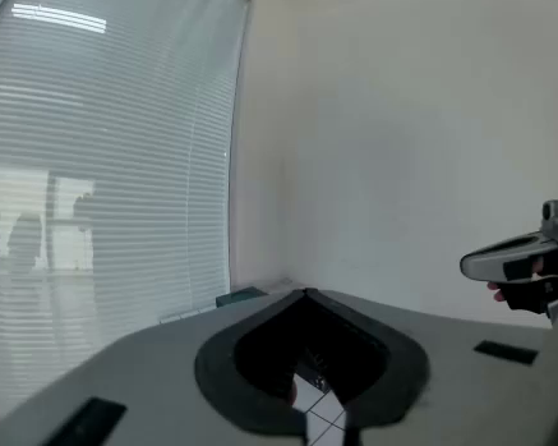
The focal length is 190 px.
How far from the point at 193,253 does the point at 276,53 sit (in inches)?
43.94

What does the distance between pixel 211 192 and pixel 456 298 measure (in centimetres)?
86.6

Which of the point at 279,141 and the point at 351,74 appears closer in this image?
the point at 351,74

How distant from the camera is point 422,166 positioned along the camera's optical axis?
47.7 centimetres

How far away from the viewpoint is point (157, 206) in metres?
0.57

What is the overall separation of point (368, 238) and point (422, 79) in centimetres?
59.0

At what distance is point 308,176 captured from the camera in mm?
810

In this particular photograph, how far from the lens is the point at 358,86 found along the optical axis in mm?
618

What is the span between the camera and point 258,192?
0.80 meters

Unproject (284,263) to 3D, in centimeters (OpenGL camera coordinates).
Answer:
(2.2, -19.2, -89.7)

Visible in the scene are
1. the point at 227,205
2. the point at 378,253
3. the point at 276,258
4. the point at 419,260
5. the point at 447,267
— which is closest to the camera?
the point at 447,267

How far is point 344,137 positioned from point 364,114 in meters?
0.12

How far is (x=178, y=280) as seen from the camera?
0.61 m

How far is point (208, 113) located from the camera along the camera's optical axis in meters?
0.66

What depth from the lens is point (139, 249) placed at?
53.1cm

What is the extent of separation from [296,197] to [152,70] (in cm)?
76.2

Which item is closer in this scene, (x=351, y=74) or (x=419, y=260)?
(x=419, y=260)

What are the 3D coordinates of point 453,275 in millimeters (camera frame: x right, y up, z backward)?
(487, -164, -416)

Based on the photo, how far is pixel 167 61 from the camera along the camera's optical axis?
520 millimetres

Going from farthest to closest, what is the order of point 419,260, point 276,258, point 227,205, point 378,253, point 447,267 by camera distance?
point 276,258
point 227,205
point 378,253
point 419,260
point 447,267

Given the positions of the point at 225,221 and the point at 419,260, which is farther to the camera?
the point at 225,221

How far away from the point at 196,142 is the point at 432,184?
798mm

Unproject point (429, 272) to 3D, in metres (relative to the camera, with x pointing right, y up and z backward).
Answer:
(0.438, -0.160, -0.468)
